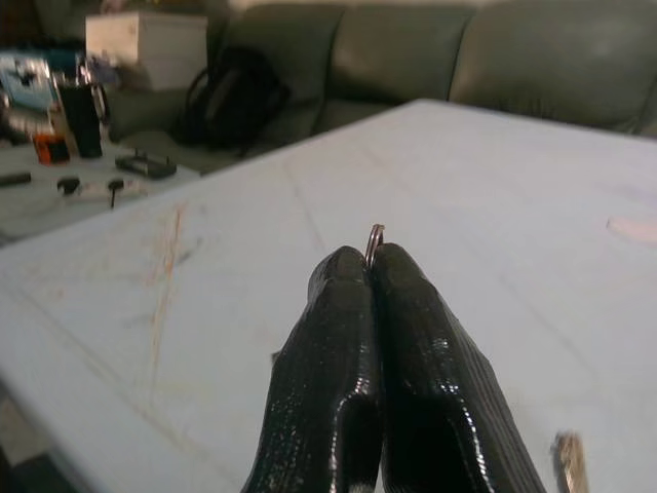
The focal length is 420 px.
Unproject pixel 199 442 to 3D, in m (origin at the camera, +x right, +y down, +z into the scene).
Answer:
(-0.054, 0.085, 0.174)

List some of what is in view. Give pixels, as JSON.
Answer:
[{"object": "key ring", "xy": [374, 243]}]

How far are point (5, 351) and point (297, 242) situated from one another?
0.619ft

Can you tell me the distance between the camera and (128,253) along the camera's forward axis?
0.299m

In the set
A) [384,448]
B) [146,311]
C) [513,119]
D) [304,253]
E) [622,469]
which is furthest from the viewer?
[513,119]

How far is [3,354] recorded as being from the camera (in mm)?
213

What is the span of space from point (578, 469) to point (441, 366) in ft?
0.516

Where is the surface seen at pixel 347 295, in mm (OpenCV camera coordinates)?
(4, 9, 70)

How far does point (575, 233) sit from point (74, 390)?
0.379 metres

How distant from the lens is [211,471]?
0.162 metres

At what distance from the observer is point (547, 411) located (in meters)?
0.191

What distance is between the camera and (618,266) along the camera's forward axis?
30.6cm

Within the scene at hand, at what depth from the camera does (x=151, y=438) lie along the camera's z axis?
17.5 centimetres

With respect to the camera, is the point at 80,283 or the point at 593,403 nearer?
the point at 593,403

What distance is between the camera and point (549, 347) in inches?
8.97

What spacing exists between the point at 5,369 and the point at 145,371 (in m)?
0.071

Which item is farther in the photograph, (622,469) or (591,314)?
(591,314)

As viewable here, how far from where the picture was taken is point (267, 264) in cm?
29.1
